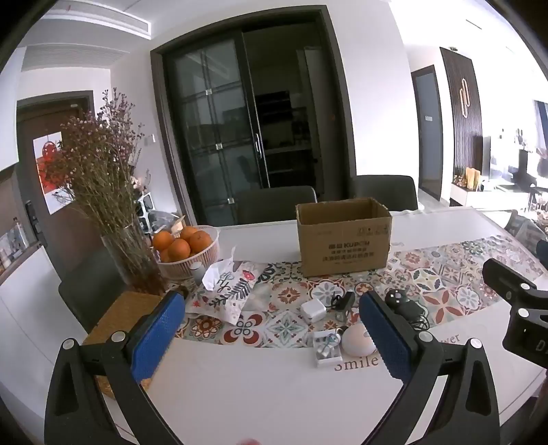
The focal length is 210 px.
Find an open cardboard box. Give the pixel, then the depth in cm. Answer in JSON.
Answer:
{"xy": [343, 236], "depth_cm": 47.3}

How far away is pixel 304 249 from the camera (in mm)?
499

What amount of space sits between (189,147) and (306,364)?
6.219 ft

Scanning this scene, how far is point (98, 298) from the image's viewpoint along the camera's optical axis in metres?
0.691

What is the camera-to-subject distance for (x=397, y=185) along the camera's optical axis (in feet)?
3.046

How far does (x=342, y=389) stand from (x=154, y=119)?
211.8cm

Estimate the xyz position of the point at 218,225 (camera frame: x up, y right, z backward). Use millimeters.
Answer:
(75, -530, -2062)

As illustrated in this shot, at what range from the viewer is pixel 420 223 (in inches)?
27.00

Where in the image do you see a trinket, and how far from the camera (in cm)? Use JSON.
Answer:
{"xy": [326, 347], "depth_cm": 32.8}

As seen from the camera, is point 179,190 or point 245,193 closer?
point 245,193

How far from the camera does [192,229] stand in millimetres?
663

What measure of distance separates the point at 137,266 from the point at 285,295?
15.35 inches

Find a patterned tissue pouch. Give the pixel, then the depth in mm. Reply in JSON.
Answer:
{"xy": [227, 291], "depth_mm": 457}

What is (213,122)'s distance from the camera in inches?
62.31

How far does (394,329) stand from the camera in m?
0.070

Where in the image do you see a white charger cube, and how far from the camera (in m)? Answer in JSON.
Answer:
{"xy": [313, 310], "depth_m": 0.408}

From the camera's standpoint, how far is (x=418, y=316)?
12.98 inches

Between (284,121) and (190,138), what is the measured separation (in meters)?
0.855

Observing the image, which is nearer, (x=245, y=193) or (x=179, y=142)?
(x=245, y=193)

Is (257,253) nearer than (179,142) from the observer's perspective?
Yes

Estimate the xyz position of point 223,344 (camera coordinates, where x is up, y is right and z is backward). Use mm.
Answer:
(-236, -101, -392)

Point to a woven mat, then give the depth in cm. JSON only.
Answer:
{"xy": [118, 325], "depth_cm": 34.0}
